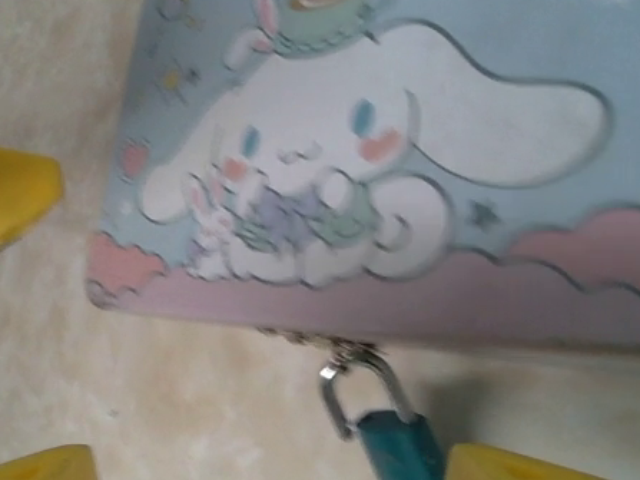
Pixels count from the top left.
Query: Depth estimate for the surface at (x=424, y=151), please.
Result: Somewhere near 11.1 cm.
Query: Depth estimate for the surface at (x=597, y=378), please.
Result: Somewhere near 15.1 cm.
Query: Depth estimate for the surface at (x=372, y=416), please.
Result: Somewhere near 16.1 cm.
